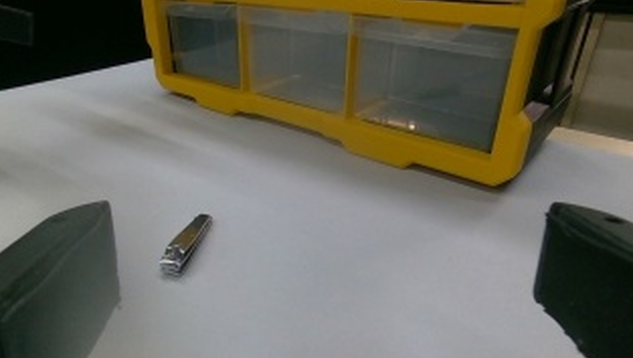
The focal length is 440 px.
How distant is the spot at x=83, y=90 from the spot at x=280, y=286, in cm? 43.7 centimetres
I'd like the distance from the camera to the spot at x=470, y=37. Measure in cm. 28.5 centimetres
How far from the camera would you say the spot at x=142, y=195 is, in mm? 302 millimetres
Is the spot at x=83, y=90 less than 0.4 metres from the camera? No
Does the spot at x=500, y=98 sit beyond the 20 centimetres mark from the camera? Yes
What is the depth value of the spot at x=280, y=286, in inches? 8.8 inches
